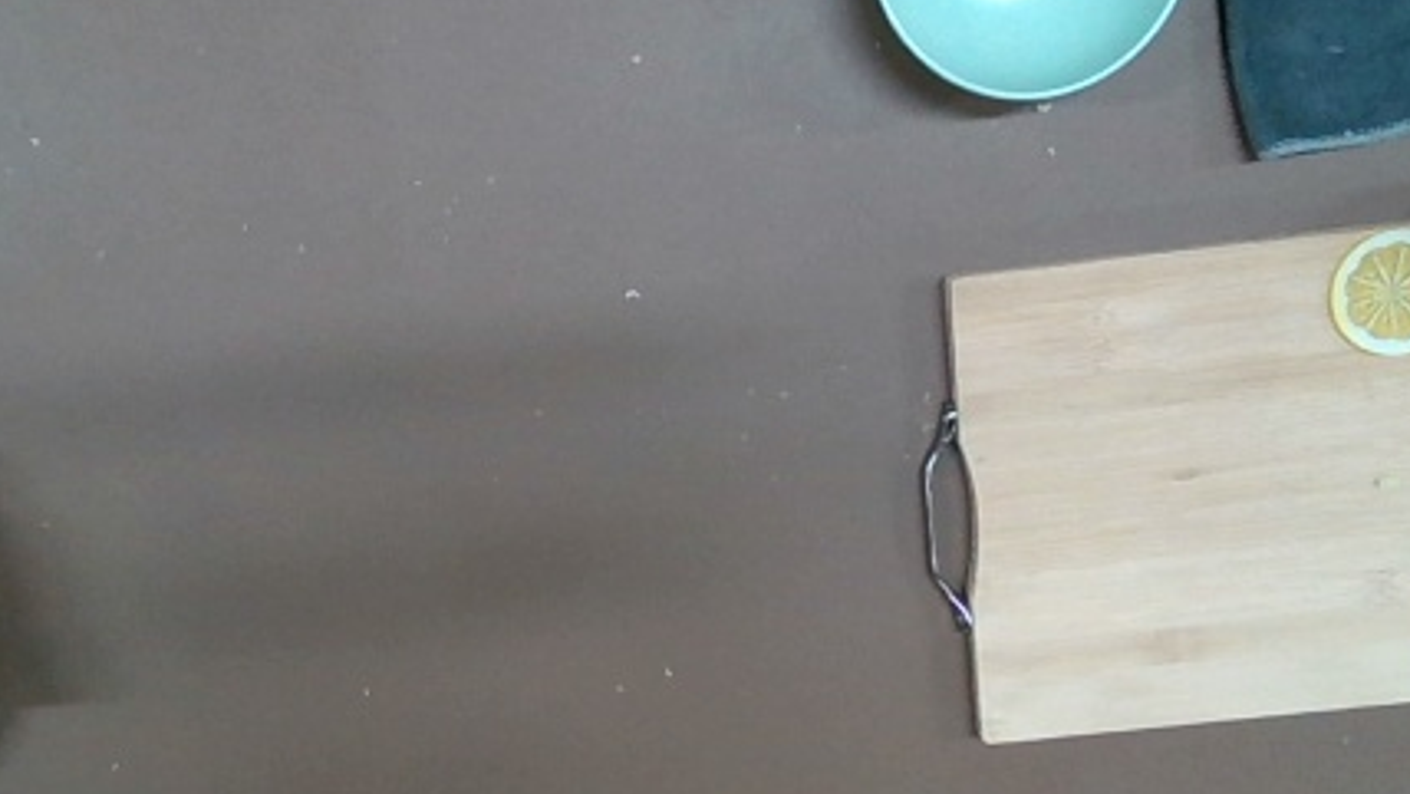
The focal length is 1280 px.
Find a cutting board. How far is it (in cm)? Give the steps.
Location: (1213, 492)
Edge pixels: (1294, 237), (1337, 706)
Size in pixels = √((1337 - 1294)² + (706 - 237)²) = 471 px
True size ≈ 23.7 cm
Depth = focal length · true size / size in pixels = 1280 · 23.7 / 471 = 64.4 cm
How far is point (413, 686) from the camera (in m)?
0.653
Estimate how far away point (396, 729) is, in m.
0.659
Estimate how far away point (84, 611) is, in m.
0.649
